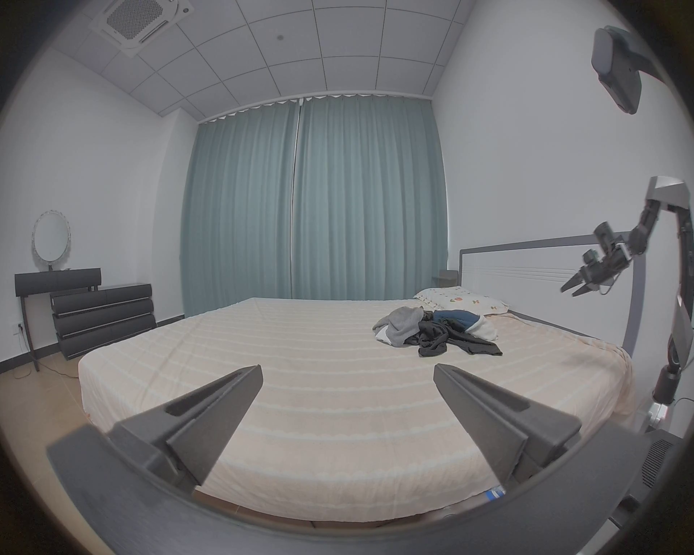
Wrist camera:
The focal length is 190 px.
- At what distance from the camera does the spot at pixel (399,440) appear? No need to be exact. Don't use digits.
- twenty-six centimetres
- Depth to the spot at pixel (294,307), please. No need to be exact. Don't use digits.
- one hundred thirty-three centimetres
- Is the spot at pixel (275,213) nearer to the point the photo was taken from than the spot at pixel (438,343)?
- nope
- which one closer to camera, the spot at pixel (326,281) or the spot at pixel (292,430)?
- the spot at pixel (292,430)
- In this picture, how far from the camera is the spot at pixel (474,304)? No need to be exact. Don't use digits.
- ninety-nine centimetres
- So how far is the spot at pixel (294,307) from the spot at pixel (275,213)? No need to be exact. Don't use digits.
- one hundred thirteen centimetres
